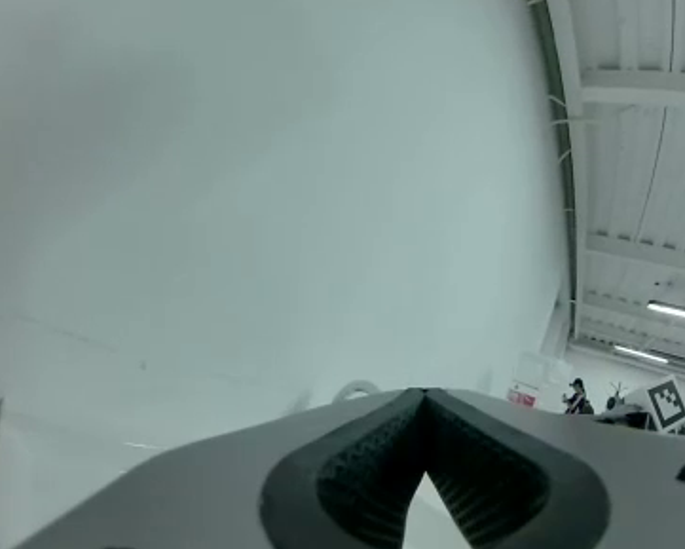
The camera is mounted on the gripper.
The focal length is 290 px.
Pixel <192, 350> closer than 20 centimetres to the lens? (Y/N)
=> N
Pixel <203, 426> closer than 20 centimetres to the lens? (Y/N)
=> N
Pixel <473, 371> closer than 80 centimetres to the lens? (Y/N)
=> N
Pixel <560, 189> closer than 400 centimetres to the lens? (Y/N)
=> Y
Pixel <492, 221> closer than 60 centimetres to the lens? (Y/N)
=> N
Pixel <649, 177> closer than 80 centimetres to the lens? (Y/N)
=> N
